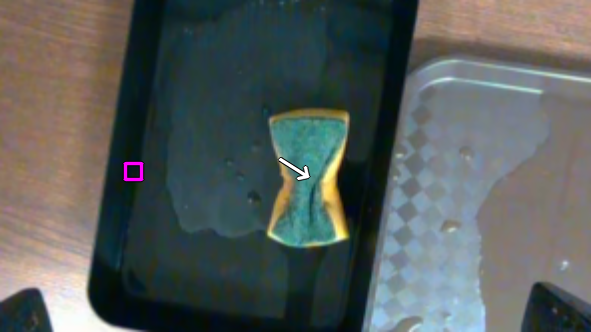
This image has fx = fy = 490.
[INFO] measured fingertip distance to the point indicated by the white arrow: 235 mm
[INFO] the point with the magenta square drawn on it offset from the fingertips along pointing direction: 240 mm
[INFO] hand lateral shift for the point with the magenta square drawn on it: 116 mm to the left
